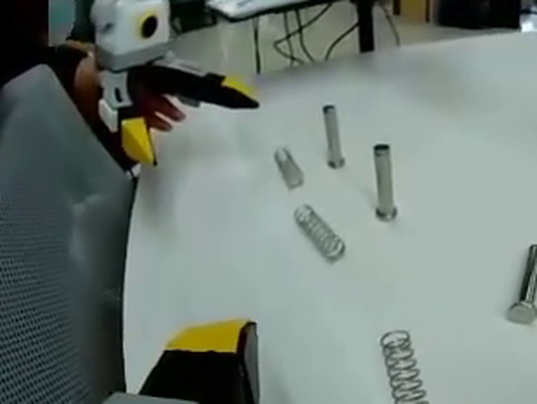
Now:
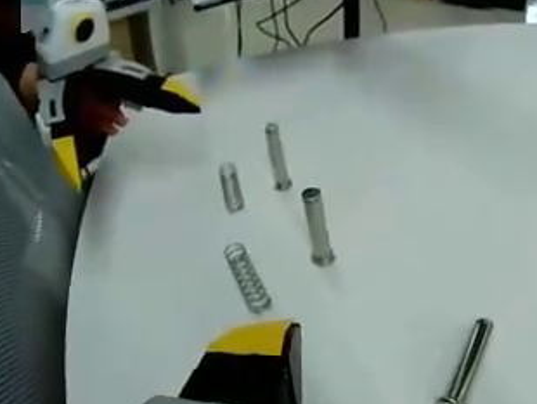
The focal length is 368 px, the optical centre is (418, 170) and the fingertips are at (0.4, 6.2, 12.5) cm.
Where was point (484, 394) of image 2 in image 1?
out of view
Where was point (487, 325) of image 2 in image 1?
out of view
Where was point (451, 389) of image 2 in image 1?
[520, 295]
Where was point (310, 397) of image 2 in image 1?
[396, 319]
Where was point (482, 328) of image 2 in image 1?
[535, 251]
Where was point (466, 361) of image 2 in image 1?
[527, 276]
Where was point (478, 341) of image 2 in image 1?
[533, 260]
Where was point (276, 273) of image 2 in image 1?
[346, 227]
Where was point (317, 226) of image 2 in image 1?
[385, 181]
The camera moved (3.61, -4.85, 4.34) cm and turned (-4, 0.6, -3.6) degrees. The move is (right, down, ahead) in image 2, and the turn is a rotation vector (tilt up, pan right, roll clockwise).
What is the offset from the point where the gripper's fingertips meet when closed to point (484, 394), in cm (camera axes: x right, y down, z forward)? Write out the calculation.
Match in image 1: out of view, so can't triangulate
Estimated depth ≈ 16.8 cm
Right of the camera ≈ 3.5 cm
Down from the camera ≈ 12.0 cm
From the fingertips = (right, down, depth) - fingertips = (3.5, 12.0, 16.8) - (0.4, 6.2, 12.5) = (3.1, 5.8, 4.3) cm
Between the fingers? no
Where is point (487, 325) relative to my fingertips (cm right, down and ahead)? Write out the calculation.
Match in image 1: out of view, so can't triangulate
Estimated depth ≈ 19.9 cm
Right of the camera ≈ 4.1 cm
Down from the camera ≈ 9.0 cm
From the fingertips = (right, down, depth) - fingertips = (4.1, 9.0, 19.9) - (0.4, 6.2, 12.5) = (3.7, 2.8, 7.4) cm
Between the fingers? no
